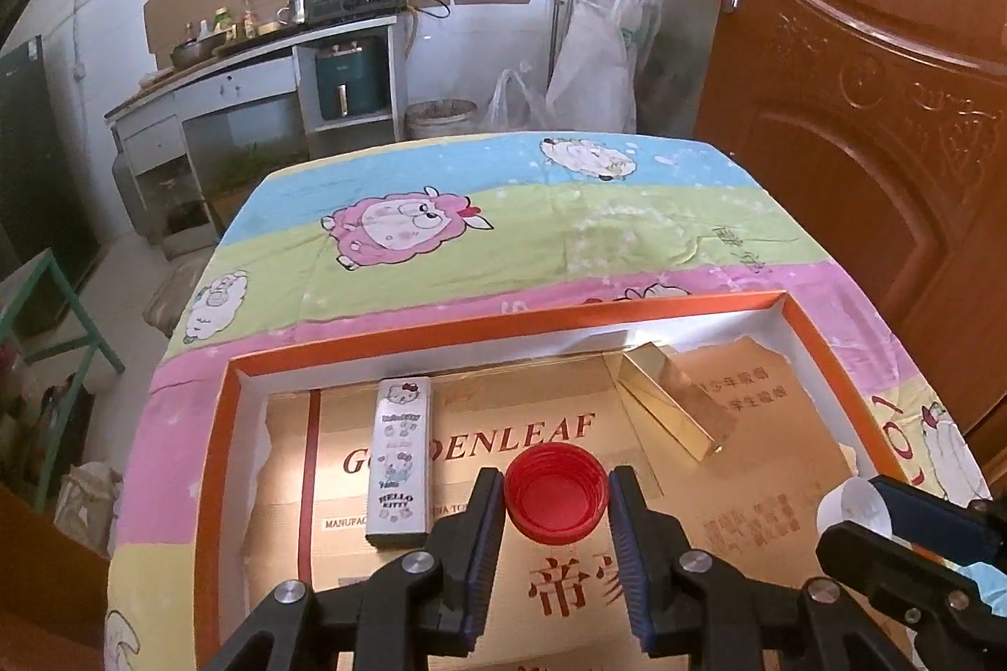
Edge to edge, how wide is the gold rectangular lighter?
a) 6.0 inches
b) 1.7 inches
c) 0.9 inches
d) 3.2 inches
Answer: c
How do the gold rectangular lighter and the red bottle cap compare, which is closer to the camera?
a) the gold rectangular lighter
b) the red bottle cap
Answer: b
